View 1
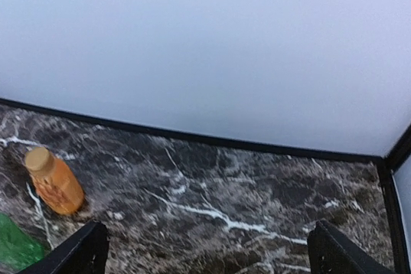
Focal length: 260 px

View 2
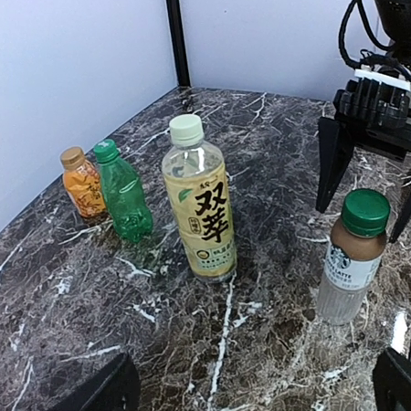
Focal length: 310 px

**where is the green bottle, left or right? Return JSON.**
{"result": "left"}

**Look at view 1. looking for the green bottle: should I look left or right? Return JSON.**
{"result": "left"}

